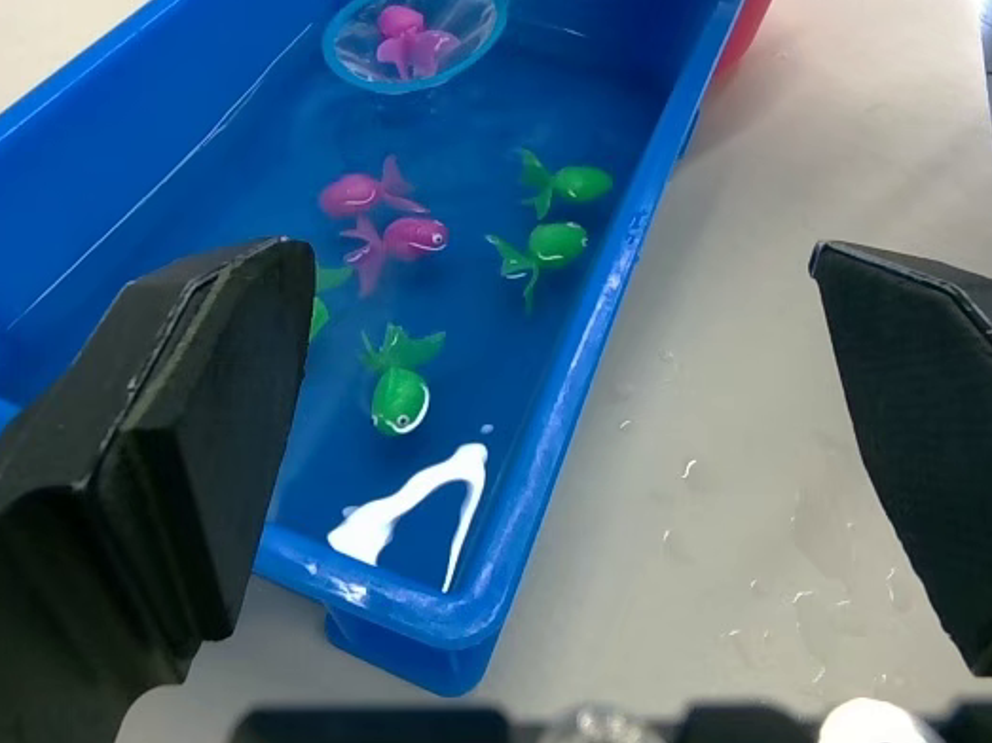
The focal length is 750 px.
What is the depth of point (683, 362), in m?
0.27
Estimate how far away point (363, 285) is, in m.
0.27
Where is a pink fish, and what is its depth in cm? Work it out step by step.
Location: (410, 237)
Edges: (349, 264), (425, 218)
Size in pixels = sqrt((425 - 349)**2 + (264 - 218)**2) = 89 px
Physical size ~ 3.3 cm
Depth = focal length * physical size / size in pixels = 750 * 3.3 / 89 = 27.8 cm
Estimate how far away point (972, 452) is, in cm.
6.9
